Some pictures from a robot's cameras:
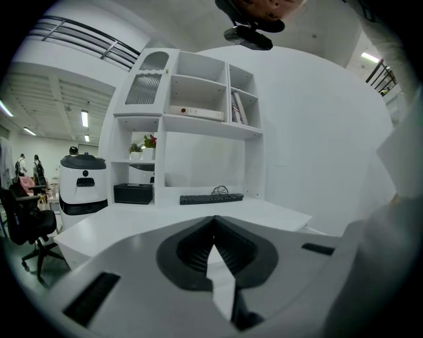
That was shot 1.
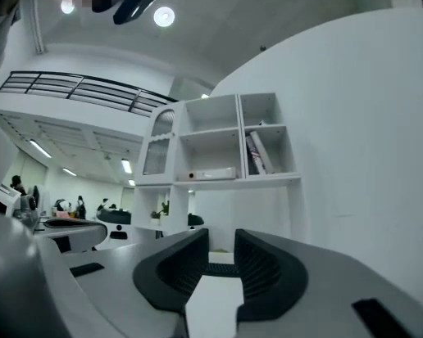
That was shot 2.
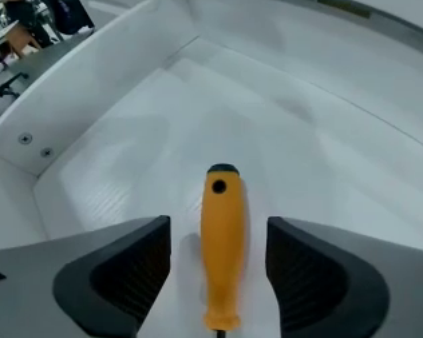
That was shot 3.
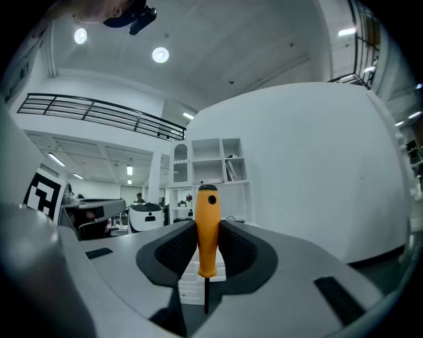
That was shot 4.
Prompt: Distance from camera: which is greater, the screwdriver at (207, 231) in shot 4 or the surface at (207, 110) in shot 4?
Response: It would be the surface at (207, 110) in shot 4.

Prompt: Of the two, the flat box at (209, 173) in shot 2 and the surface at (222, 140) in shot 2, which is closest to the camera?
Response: The flat box at (209, 173) in shot 2, by the look of it.

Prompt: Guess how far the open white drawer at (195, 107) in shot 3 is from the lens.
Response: The depth is 212 millimeters.

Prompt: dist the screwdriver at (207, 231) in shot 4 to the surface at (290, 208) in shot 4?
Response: My estimate is 1326 millimeters.

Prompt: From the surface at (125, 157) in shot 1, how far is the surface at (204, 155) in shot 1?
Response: Estimated: 808 millimeters.

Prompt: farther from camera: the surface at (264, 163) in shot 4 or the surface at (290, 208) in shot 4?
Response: The surface at (264, 163) in shot 4 is deeper.

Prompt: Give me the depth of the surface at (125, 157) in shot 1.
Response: Close to 532 millimeters.

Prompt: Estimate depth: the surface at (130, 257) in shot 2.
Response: The surface at (130, 257) in shot 2 sits about 57 millimeters away.

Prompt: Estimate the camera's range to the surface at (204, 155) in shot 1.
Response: About 1176 millimeters from the camera.

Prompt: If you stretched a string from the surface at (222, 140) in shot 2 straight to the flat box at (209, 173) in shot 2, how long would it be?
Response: approx 289 millimeters

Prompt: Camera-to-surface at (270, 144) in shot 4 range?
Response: Its depth is about 1237 millimeters.

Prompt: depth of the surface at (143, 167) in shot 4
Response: 3390 millimeters.

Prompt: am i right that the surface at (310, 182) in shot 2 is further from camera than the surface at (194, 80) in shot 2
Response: no

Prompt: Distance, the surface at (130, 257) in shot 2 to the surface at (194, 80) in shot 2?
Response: It's about 4173 millimeters.

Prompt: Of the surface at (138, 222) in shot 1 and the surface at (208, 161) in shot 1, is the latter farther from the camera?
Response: yes

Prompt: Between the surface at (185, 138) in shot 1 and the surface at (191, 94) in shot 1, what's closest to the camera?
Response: Closer: the surface at (191, 94) in shot 1

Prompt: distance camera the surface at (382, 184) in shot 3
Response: The camera is 142 millimeters from the surface at (382, 184) in shot 3.

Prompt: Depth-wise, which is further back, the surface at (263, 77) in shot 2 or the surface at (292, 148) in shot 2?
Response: That would be the surface at (263, 77) in shot 2.

